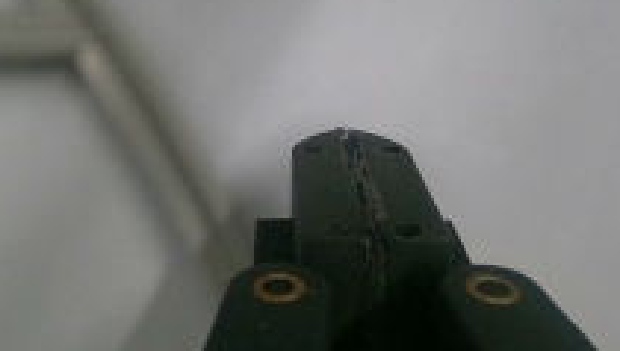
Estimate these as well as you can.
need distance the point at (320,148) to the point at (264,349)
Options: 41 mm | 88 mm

41 mm

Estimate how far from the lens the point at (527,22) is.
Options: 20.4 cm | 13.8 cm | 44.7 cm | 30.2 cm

13.8 cm

